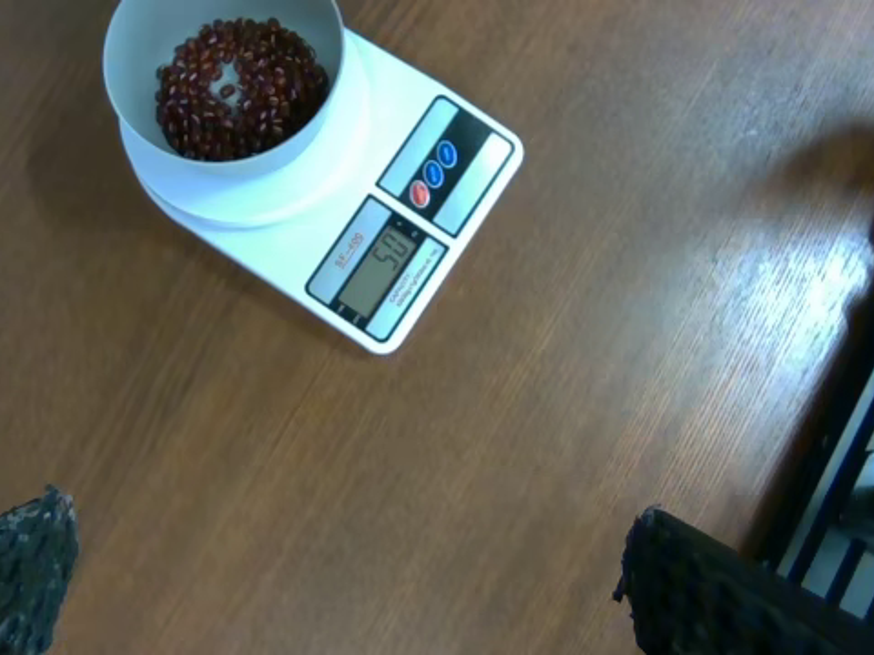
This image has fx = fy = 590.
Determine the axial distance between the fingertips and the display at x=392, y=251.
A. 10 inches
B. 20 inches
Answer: A
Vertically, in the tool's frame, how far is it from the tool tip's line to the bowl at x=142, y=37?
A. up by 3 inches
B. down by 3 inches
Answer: A
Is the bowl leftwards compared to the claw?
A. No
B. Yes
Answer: B
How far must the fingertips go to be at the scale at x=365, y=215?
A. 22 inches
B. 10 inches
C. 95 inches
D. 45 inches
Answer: B
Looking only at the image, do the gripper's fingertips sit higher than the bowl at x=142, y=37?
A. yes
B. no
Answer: B
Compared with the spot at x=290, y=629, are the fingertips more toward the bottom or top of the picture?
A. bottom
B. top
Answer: B
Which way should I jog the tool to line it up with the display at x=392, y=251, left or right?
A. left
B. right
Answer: B
